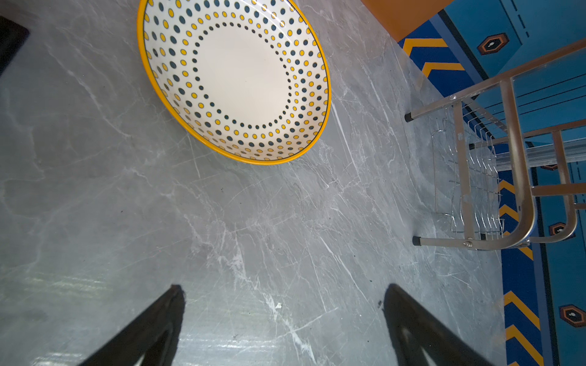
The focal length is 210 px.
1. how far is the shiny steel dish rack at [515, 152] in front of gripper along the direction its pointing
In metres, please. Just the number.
0.196
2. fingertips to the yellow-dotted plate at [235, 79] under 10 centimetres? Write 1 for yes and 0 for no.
0
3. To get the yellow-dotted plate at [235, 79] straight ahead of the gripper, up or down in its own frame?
up
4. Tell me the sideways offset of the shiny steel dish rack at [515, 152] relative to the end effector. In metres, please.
0.305 right
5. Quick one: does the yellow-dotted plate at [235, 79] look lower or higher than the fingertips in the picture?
higher
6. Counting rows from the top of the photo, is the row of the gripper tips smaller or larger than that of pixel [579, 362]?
smaller
